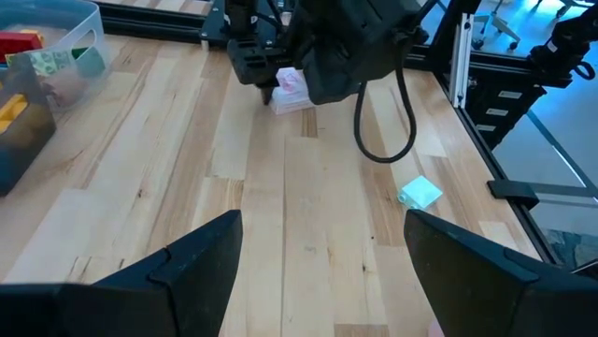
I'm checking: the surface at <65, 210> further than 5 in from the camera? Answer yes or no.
yes
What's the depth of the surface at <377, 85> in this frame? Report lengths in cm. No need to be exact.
50 cm
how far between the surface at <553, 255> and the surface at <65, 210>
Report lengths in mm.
497 mm
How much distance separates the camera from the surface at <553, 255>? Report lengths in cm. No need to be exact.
32 cm
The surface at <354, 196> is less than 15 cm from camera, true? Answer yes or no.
no
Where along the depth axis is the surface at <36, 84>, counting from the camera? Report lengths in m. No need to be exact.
0.31 m
